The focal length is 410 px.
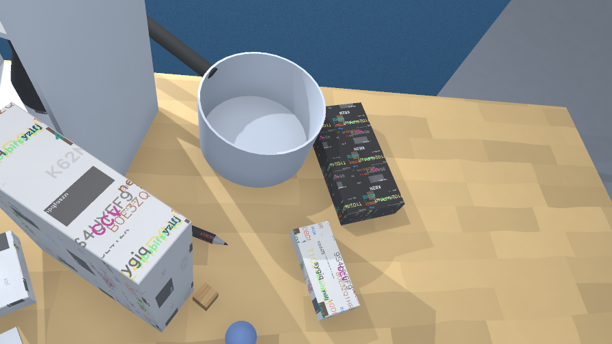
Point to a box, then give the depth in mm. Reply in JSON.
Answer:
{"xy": [94, 219], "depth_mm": 293}

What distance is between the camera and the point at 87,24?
0.344 metres

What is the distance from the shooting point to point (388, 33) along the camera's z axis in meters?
1.069

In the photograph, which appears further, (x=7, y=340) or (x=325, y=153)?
(x=325, y=153)

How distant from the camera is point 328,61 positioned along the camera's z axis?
113.8 cm

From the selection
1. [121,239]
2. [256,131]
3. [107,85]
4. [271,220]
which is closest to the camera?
[121,239]

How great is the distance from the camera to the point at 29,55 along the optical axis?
0.283 m

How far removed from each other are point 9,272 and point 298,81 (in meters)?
0.423

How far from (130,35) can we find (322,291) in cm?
36.6

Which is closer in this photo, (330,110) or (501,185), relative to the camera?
(330,110)

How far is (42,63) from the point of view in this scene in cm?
30.0

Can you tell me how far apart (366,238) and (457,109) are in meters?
0.332

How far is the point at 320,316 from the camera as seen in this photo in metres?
0.504

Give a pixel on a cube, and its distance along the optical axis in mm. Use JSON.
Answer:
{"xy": [205, 296], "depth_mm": 479}

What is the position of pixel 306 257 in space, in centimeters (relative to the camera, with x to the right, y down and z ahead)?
(0.0, 11.0, 52.8)

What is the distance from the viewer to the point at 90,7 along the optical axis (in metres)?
0.342

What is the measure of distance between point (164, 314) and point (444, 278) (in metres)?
0.377

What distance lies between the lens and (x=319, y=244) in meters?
0.540

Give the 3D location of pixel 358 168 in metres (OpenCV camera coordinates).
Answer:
(0.077, -0.004, 0.596)

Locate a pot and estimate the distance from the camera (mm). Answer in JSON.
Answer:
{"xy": [251, 112], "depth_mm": 642}
